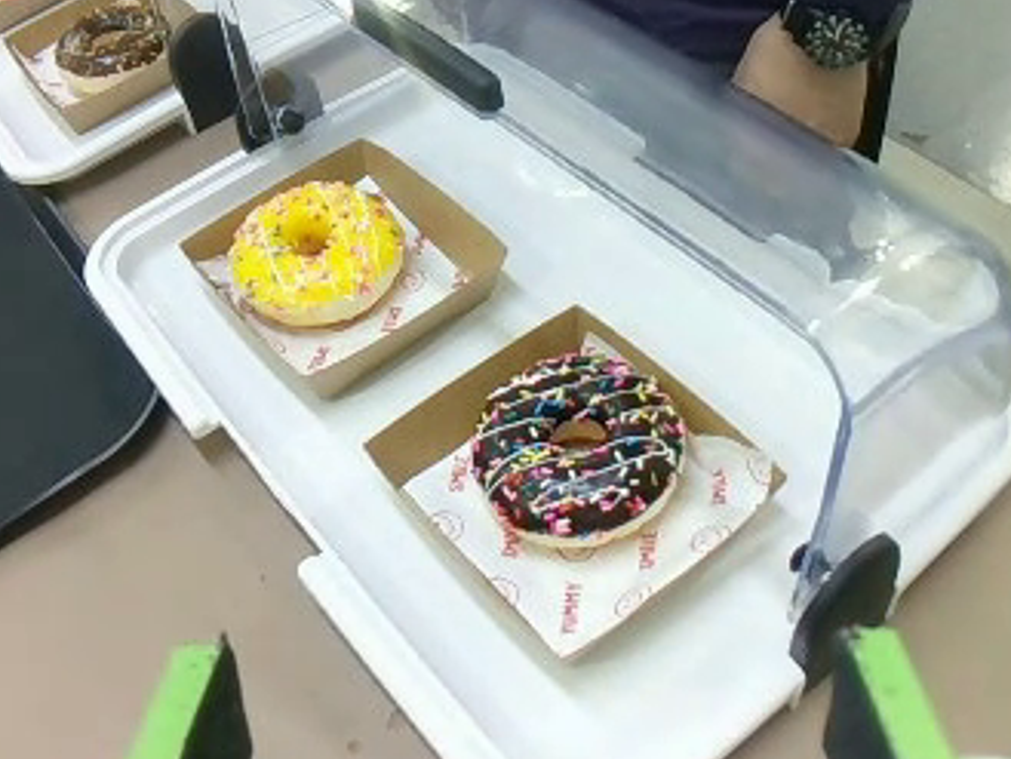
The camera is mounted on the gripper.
**To slide the lid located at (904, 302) toward the centre of the photo, which side of it should you push on, left or right?**
Right.

**Would it be correct to say the yellow sprinkled donut sits farther from the lens than the lid?**
Yes.

**If someone looked at this image through the back of the sheet, on which side of the yellow sprinkled donut would they see the lid, right or left?**
Left.

**Would the yellow sprinkled donut lead if the yellow sprinkled donut and the lid got reeled in toward the camera together?**
No.

**If you pull the yellow sprinkled donut toward the centre of the photo, on which side of it are you, right or left?**
Right.

